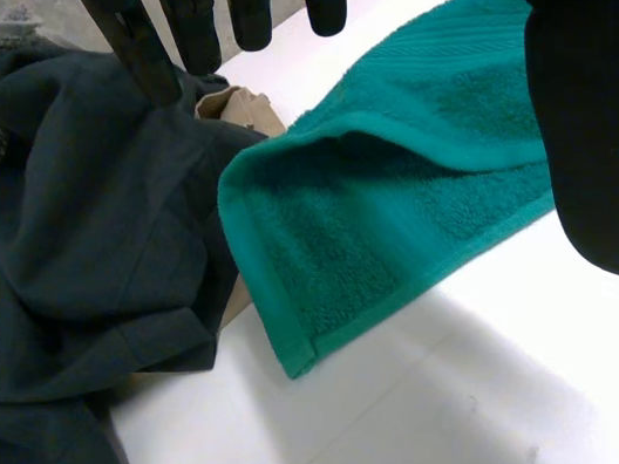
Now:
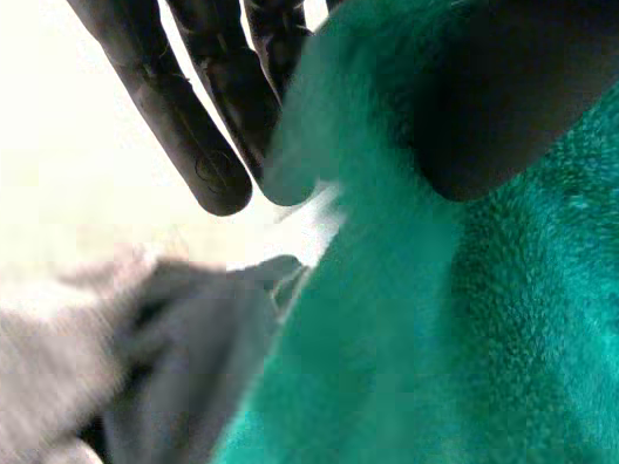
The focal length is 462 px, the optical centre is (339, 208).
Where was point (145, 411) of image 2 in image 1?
[36, 192]
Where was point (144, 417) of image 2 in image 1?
[34, 198]
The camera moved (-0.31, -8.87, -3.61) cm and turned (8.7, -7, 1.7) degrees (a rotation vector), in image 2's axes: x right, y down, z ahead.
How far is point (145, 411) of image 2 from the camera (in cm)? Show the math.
In image 1: (36, 192)
Lens distortion: small
Without the rotation = (36, 192) rotated by (-8.7, 7, -1.7) degrees = (110, 269)
Disparity in y = 269 - 411 = -142 px
Pixels from centre = 269 - 208 = 61 px
Depth = (focal length * move down - pixels from centre * move ahead) / disparity = (462 * (-8.87) - 61 * (-3.61)) / (-142) = (-4097.94 - (-220.21)) / (-142) = -3877.73 / (-142) = 27.3 cm
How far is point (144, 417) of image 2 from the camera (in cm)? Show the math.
In image 1: (34, 198)
Lens distortion: small
Without the rotation = (34, 198) rotated by (-8.7, 7, -1.7) degrees = (108, 275)
Disparity in y = 275 - 417 = -142 px
Pixels from centre = 275 - 208 = 67 px
Depth = (focal length * move down - pixels from centre * move ahead) / disparity = (462 * (-8.87) - 67 * (-3.61)) / (-142) = (-4097.94 - (-241.87)) / (-142) = -3856.07 / (-142) = 27.2 cm
